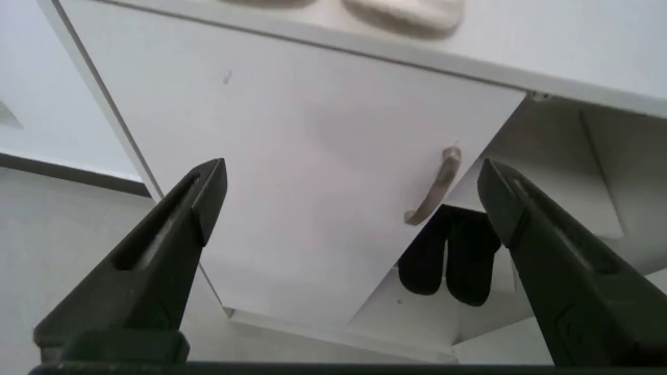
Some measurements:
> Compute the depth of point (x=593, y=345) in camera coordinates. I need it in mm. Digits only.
72
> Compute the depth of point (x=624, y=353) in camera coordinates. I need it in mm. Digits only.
64
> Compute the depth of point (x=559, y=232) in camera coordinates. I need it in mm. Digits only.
89
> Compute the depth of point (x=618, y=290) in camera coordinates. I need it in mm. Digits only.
72
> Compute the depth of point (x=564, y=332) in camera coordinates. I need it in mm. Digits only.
82
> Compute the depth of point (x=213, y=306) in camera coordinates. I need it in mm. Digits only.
792
